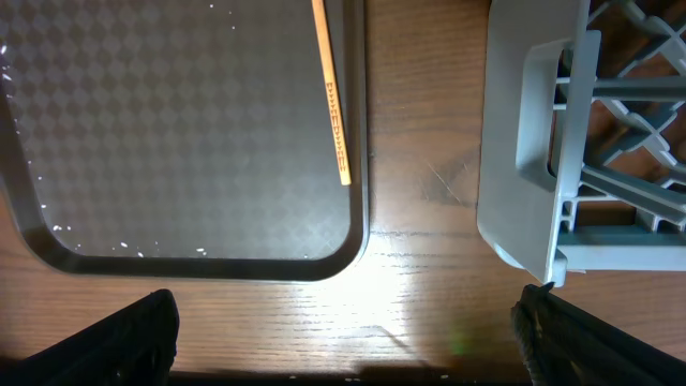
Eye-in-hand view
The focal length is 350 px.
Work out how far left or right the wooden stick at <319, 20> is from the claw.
Left 1.4 cm.
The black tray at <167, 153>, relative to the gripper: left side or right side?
Left.
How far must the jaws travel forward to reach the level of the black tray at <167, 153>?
18.5 cm.
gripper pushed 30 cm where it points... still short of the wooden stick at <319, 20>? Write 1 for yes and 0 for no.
0
